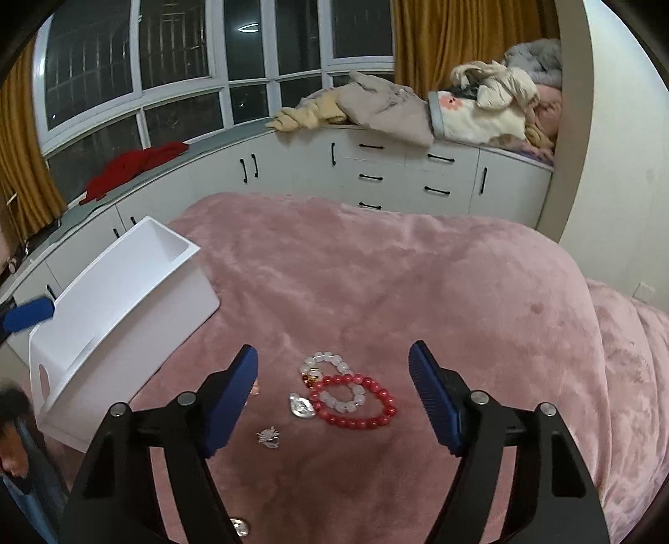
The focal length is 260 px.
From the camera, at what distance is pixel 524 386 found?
0.152 meters

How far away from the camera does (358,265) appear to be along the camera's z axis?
324 millimetres

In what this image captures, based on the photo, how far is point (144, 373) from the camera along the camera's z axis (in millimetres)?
218

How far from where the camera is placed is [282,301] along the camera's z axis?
295mm

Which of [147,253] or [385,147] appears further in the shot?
[385,147]

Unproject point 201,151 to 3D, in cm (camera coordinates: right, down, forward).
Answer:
(-61.0, -57.6, 95.5)

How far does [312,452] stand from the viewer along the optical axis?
18.0cm

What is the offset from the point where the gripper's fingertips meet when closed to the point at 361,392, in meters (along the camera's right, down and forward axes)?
(0.023, 0.069, 0.089)

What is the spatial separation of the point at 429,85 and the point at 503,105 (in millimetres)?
586

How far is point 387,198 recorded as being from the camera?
1302mm

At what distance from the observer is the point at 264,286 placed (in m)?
0.311

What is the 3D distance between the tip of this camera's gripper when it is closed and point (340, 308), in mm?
157

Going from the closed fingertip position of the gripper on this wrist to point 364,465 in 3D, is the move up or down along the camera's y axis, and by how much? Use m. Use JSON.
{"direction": "down", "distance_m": 0.112}

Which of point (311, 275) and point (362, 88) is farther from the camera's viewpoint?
point (362, 88)

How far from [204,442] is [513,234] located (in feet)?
1.234

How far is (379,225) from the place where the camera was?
1.215 feet

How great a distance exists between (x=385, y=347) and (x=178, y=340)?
0.764 ft

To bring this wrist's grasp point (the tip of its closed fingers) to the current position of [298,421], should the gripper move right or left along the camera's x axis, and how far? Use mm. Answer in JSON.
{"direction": "left", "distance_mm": 34}

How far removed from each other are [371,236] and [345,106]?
39.75 inches

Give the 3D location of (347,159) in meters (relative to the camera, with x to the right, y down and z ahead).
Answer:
(0.067, -0.627, 1.260)

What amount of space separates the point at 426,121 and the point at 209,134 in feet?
4.675

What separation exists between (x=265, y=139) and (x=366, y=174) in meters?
0.577

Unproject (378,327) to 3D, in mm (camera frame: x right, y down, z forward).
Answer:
(45, 52, 259)

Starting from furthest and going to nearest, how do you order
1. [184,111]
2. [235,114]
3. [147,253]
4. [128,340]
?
[235,114] > [184,111] > [147,253] > [128,340]

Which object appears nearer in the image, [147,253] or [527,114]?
[147,253]

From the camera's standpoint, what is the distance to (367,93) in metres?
1.025

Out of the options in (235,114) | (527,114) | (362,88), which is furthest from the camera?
(235,114)
